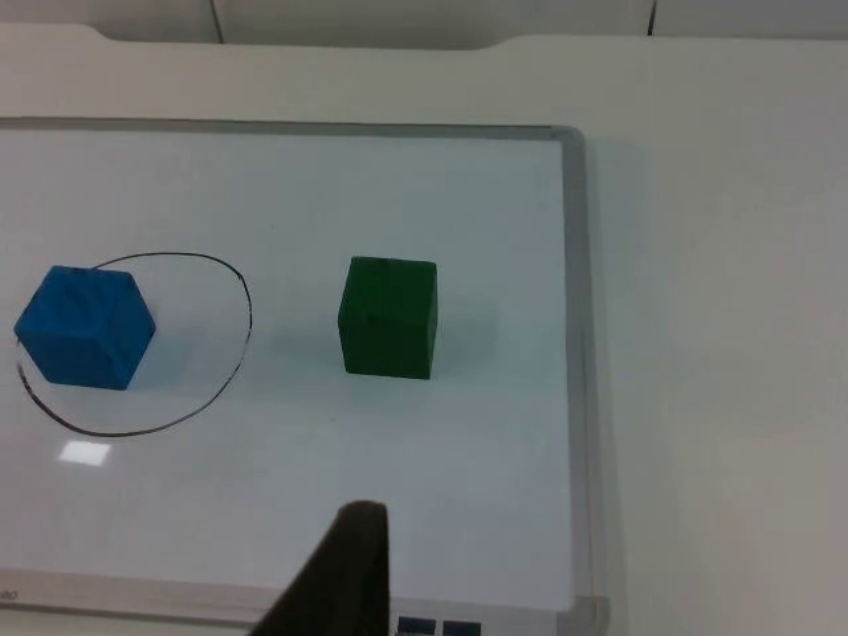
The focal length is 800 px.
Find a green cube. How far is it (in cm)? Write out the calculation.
Pixel: (387, 317)
Edges: (383, 375), (392, 259)
Size in the image = sqrt((392 - 383)**2 + (375 - 259)**2) = 116 px
Actual size ~ 6.7 cm
Depth = focal length * actual size / size in the image = 800 * 6.7 / 116 = 46.2 cm
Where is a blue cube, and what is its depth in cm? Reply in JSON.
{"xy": [86, 327], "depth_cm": 43.9}
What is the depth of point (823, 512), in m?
0.408
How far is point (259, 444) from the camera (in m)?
0.447
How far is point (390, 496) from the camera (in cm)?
42.2
